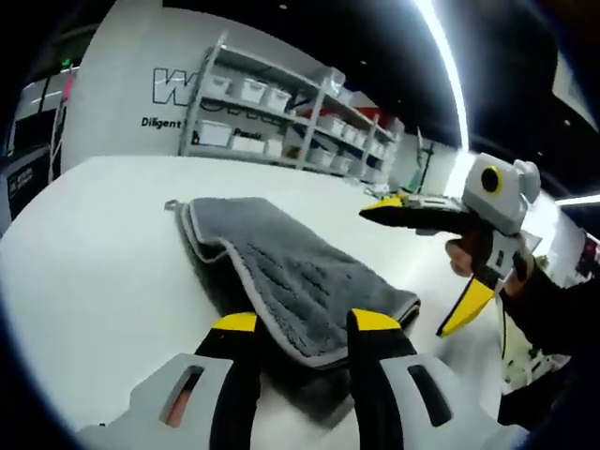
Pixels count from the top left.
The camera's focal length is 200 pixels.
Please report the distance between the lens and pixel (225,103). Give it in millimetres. It's about 2040 mm away.
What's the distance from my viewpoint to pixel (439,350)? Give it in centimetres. Pixel (439,350) sits about 15.3 cm away.
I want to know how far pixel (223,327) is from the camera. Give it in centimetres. Maybe 8.2 cm.
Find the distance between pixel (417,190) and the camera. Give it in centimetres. 195.5 cm, roughly.
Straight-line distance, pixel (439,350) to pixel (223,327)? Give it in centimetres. I get 22.6 cm.
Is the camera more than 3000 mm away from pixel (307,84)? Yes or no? no
